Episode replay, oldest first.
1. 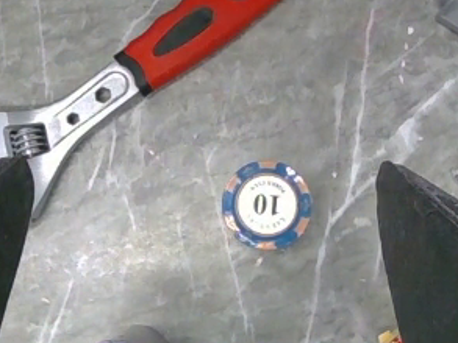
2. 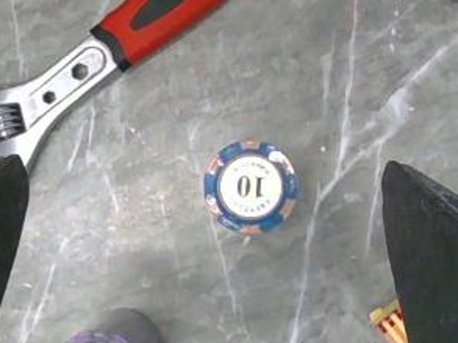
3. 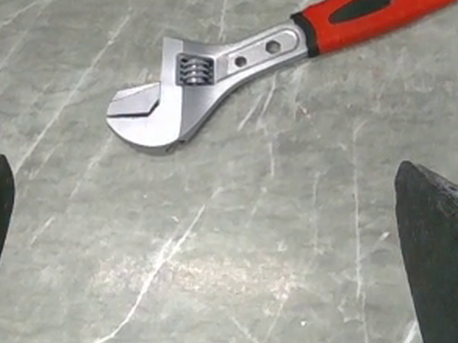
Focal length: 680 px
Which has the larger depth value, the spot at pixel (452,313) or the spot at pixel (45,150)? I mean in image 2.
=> The spot at pixel (45,150)
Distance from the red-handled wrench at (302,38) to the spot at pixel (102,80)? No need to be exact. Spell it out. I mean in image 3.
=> Twelve centimetres
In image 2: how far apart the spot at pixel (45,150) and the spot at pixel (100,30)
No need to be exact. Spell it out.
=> Seven centimetres
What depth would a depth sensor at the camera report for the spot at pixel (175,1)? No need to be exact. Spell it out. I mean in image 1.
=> Thirty-nine centimetres
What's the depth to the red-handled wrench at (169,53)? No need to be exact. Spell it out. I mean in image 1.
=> Thirty-seven centimetres
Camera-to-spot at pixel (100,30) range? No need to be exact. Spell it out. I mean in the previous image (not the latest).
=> Thirty-five centimetres
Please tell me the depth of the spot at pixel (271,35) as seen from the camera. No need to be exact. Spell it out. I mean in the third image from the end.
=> Thirty-eight centimetres
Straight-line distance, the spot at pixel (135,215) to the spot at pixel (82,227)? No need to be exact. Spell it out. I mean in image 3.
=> Three centimetres
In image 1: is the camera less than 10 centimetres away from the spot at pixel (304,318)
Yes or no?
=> No
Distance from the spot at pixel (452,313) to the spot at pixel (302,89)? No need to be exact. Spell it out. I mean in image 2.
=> Twenty-six centimetres
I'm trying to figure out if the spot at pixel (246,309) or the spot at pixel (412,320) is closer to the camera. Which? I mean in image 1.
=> The spot at pixel (412,320)
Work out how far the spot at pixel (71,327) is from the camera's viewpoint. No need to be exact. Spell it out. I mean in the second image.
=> Thirty-six centimetres
